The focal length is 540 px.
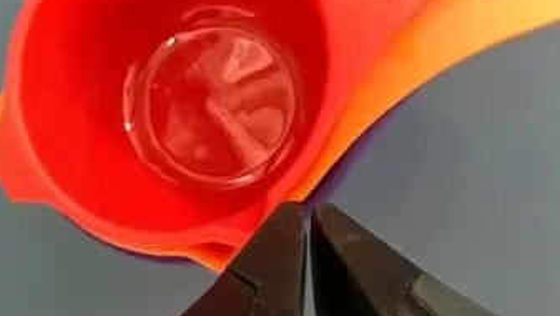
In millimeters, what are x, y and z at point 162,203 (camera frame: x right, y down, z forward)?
(-27, 10, 124)

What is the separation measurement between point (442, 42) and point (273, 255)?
0.058 metres

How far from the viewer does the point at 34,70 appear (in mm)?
112

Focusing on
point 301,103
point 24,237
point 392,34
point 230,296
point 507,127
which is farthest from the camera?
point 24,237

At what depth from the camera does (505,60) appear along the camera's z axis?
0.157 m

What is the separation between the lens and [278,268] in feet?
0.253

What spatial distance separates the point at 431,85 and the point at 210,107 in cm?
6.7

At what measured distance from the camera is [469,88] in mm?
158

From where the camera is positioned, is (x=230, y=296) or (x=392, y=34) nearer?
(x=230, y=296)

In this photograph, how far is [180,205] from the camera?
12.6 centimetres

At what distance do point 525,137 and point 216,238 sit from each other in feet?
0.320

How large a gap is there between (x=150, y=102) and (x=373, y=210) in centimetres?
7.1

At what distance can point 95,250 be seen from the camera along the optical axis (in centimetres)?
17.2

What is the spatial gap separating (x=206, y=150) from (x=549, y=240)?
3.87 inches

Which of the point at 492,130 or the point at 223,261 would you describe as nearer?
the point at 223,261

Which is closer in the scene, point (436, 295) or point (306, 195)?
point (436, 295)

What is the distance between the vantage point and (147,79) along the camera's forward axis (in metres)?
0.135

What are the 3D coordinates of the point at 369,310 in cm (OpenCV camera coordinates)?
(1.1, 1.9, 6.8)

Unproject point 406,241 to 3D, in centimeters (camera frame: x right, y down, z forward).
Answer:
(3.6, 2.4, 15.9)

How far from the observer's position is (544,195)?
15.4cm

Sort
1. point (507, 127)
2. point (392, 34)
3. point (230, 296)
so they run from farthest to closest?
point (507, 127) → point (392, 34) → point (230, 296)

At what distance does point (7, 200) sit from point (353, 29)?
0.134 meters

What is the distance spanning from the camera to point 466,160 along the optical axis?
157 millimetres
